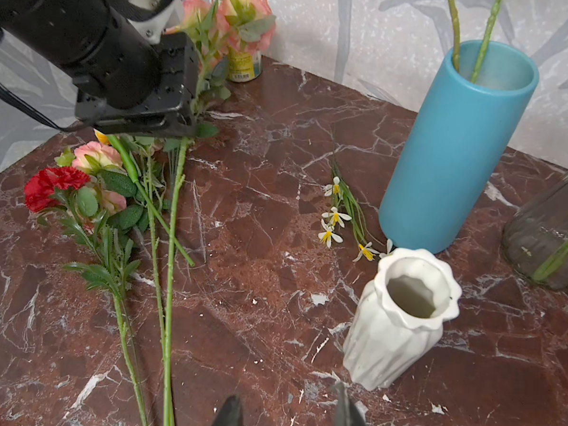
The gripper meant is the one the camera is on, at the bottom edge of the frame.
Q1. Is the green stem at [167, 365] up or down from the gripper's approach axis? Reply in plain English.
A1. It's down in the gripper's frame.

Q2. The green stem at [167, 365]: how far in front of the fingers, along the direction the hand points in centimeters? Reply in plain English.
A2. About 19.0 cm along the axis.

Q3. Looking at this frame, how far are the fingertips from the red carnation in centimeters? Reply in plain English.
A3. About 41.8 cm from the red carnation.

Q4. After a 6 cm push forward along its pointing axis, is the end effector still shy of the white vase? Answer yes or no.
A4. Yes.

